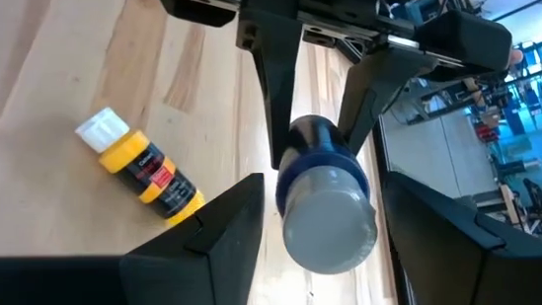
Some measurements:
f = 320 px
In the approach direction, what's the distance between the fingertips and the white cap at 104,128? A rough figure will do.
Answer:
Approx. 107 millimeters
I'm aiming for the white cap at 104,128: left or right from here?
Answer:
Left
